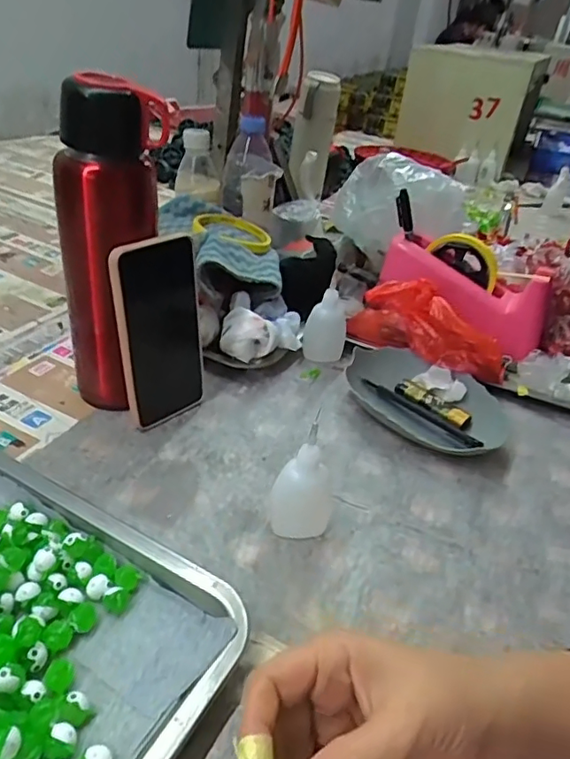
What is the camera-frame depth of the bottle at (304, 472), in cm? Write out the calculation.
Edges: (319, 408), (319, 536)
True size across the line of sight ≈ 9.4 cm
Apparent size = 536 - 408 = 128 px
Focal length ≈ 560 px
Depth = focal length * true size / apparent size = 560 * 9.4 / 128 = 41.1 cm
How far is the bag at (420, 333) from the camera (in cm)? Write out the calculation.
Edges: (347, 321), (504, 370)
True size across the line of sight ≈ 17.5 cm
Apparent size = sqrt((504 - 347)^2 + (370 - 321)^2) = 164 px
Depth = focal length * true size / apparent size = 560 * 17.5 / 164 = 59.8 cm
